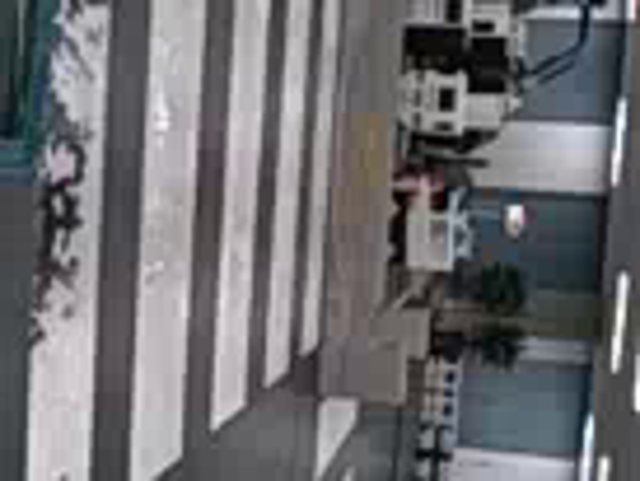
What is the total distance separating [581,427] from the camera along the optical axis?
13985 mm

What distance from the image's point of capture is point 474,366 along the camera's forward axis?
1432.7 cm

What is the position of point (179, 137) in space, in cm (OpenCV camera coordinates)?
(-47.8, -34.3, 340.3)

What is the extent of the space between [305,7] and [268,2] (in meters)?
0.797

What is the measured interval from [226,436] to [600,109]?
422.35 inches

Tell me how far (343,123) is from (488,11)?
356.0 cm

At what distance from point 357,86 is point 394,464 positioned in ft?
22.445

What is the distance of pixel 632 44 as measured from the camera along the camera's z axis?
13158 mm

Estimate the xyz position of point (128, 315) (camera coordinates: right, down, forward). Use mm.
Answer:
(-589, 230, 3055)

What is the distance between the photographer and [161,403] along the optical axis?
3.424 metres

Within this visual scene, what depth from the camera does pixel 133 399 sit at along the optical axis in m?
3.141

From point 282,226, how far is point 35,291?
2772mm

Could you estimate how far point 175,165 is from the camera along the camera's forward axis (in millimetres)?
3386

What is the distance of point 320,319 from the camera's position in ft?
21.186

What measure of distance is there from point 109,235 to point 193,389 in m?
1.119

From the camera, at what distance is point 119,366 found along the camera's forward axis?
2.999 metres

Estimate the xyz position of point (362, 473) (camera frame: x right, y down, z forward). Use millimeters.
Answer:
(371, 2179, 9383)

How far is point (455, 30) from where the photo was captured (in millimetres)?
8978
